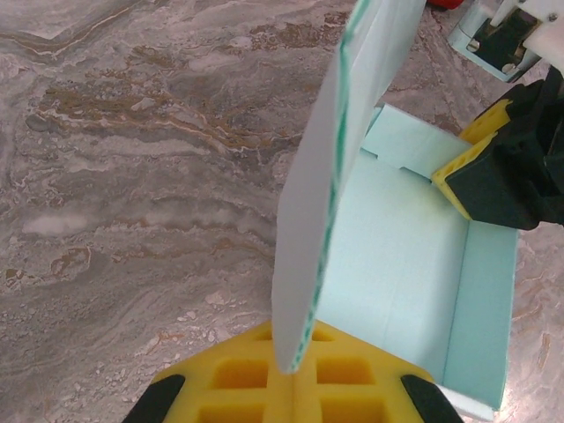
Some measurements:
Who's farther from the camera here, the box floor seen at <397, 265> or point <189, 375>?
The box floor seen at <397, 265>
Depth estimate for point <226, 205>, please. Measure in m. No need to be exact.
0.23 m
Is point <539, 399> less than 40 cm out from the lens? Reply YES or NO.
YES
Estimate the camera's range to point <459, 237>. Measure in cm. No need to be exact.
24 cm
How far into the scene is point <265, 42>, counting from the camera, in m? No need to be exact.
0.28 m
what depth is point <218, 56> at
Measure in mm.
265 mm
